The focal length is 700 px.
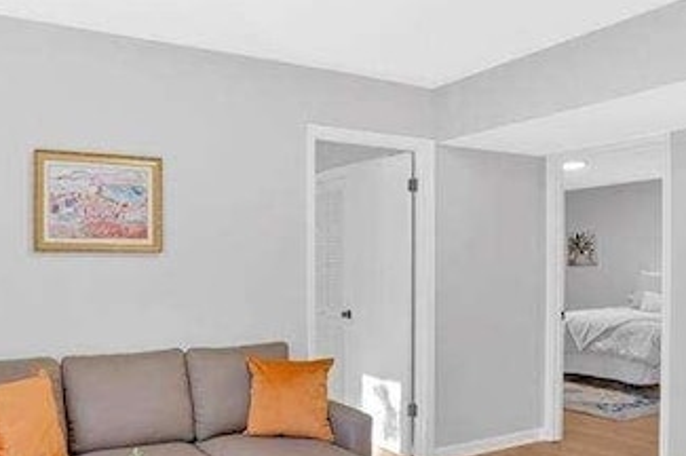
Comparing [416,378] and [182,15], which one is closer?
[182,15]

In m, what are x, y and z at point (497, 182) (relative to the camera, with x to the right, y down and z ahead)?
(1.03, -0.29, 4.80)

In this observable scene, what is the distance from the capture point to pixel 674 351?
166 inches

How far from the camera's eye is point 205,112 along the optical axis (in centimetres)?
372

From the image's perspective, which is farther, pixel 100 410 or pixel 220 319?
pixel 220 319

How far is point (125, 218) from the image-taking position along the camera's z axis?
344 cm

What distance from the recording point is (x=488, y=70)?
4182 mm

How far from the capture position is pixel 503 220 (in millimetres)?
4797

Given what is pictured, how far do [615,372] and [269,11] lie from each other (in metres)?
5.32

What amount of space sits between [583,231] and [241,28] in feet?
23.9

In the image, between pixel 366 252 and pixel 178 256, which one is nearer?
pixel 178 256

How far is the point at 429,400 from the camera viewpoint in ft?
14.3

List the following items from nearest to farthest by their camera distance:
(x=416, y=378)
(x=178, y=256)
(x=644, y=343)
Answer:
(x=178, y=256), (x=416, y=378), (x=644, y=343)

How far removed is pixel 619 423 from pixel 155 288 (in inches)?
153

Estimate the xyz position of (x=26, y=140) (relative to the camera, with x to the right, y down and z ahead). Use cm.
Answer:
(-148, -40, 323)

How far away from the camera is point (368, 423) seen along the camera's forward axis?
3.25m

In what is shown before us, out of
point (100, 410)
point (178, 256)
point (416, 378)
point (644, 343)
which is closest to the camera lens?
point (100, 410)

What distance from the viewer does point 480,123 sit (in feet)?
13.9

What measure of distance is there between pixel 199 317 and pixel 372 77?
1.79 metres

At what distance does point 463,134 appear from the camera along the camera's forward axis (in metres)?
4.37

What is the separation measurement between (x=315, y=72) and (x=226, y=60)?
1.81 feet

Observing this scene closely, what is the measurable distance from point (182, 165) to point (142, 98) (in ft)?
1.27

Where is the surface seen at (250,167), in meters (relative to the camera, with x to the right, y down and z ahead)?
(-0.51, -0.32, 3.84)
